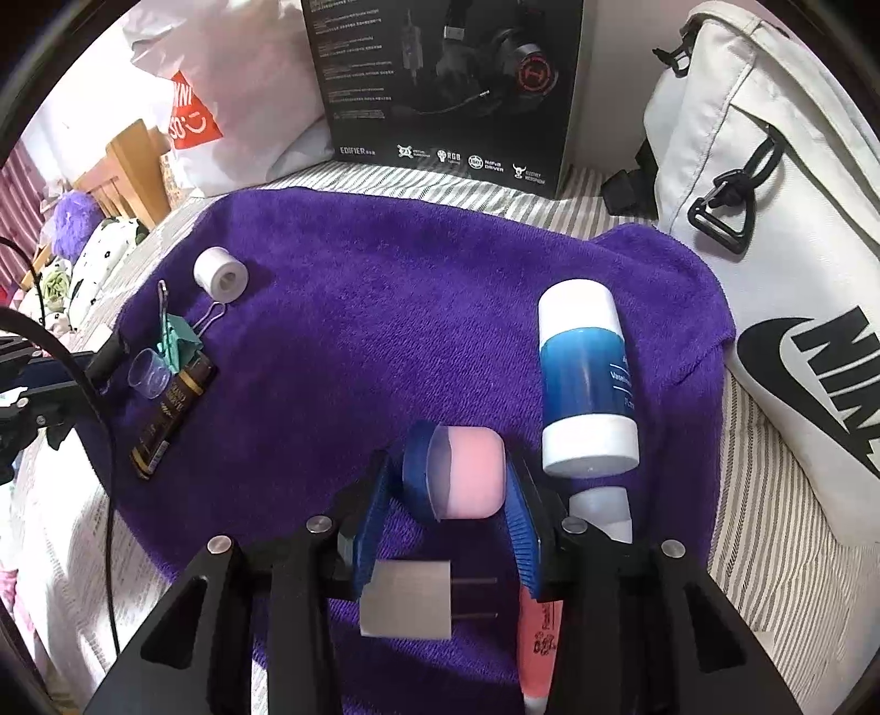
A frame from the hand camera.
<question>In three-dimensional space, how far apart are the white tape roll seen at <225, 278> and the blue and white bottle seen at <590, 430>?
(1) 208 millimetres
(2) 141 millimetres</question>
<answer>(1)</answer>
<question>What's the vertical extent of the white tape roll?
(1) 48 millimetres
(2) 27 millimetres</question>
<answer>(2)</answer>
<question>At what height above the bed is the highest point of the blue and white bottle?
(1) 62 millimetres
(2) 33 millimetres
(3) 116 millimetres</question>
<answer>(2)</answer>
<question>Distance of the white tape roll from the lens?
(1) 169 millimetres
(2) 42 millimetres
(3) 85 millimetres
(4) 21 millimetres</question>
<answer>(1)</answer>
